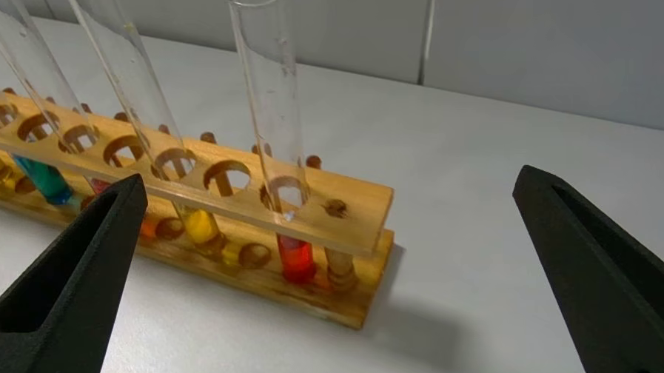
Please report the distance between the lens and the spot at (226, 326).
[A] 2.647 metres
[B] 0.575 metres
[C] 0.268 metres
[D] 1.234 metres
[C]

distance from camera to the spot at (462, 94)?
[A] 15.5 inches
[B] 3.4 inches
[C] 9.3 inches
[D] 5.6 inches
[A]

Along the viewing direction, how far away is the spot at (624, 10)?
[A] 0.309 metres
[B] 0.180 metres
[A]

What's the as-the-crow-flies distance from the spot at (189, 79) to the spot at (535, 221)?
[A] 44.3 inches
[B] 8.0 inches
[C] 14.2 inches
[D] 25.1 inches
[C]

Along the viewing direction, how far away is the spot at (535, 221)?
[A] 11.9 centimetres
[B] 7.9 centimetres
[A]

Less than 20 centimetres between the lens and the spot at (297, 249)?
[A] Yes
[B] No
[B]

